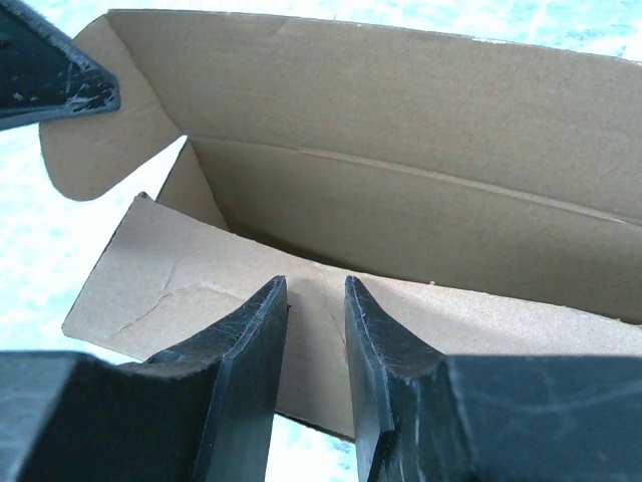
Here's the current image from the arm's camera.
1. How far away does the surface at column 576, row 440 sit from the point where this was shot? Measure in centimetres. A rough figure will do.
Roughly 3 cm
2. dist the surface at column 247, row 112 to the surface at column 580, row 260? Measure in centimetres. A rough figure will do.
Roughly 15 cm
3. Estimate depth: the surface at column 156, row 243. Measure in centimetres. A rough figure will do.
Roughly 16 cm
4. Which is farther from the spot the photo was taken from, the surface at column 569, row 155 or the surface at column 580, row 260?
The surface at column 580, row 260
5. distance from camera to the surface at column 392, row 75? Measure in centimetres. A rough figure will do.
Roughly 12 cm
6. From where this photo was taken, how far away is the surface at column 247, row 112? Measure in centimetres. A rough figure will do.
Roughly 16 cm
